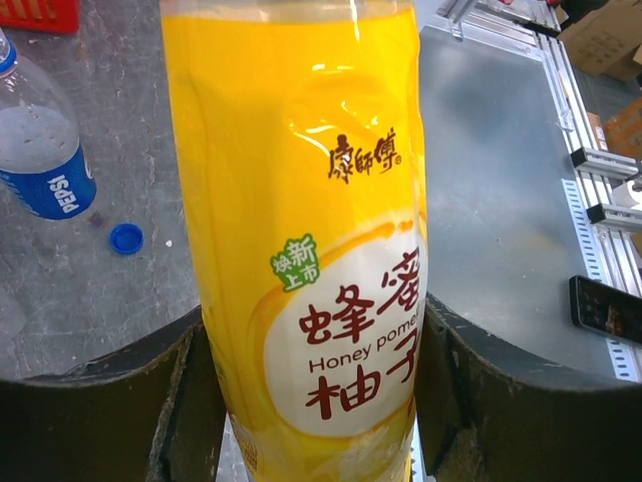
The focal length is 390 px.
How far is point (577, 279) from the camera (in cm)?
58.7
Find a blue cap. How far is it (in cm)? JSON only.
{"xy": [125, 238], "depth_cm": 40.0}
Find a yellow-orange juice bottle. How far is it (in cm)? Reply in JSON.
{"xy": [299, 131], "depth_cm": 6.4}
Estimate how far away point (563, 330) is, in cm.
55.7
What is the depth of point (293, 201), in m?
0.067
